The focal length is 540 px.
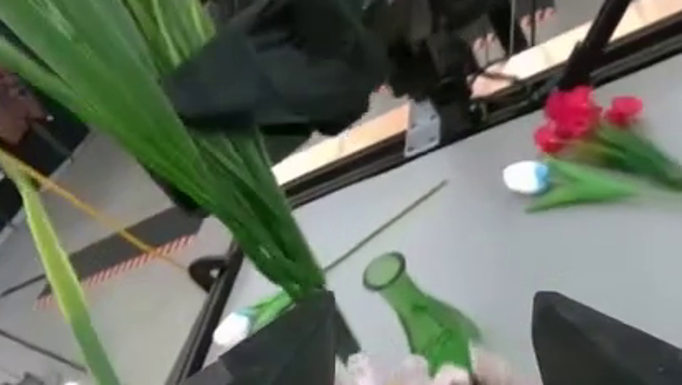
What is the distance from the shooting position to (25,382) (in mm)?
2923

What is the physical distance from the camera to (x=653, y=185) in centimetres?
46.9

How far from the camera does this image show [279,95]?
0.171 metres

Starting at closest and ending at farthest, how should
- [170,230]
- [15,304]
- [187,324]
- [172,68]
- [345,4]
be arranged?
1. [172,68]
2. [345,4]
3. [187,324]
4. [170,230]
5. [15,304]

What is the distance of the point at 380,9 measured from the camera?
0.619ft

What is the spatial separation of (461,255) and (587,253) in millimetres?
132

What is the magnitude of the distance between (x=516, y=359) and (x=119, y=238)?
3993 millimetres

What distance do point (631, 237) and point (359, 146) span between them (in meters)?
0.469

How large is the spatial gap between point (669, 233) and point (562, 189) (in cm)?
11.8

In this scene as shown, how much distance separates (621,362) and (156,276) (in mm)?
3381

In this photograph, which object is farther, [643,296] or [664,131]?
[664,131]

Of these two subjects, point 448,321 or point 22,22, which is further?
point 448,321

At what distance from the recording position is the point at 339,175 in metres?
0.812

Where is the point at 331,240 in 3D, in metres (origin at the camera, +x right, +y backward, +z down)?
(-0.011, -0.706, 0.064)

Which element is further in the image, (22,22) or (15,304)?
(15,304)

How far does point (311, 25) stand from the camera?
17.8cm

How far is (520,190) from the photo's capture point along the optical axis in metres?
0.558

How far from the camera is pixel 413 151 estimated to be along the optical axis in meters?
0.737

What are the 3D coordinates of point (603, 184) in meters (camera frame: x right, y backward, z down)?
(0.254, -0.496, -0.008)

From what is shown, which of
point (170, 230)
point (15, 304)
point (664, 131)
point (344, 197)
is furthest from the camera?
point (15, 304)

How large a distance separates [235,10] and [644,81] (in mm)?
558

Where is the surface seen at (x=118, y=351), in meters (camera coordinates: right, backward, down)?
(-1.149, -2.836, 0.826)

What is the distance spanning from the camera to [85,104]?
137mm
